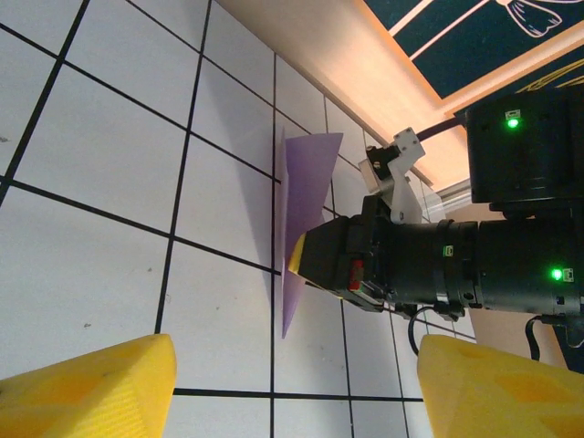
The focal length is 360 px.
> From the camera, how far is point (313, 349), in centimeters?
Roughly 32.3 centimeters
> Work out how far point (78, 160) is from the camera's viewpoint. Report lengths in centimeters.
Roughly 22.7 centimeters
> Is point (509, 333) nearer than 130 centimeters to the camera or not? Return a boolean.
True
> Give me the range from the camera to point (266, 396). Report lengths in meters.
Roughly 0.269 meters
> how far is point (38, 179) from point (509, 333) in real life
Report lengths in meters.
Roughly 0.746 meters
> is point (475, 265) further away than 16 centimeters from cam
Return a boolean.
True
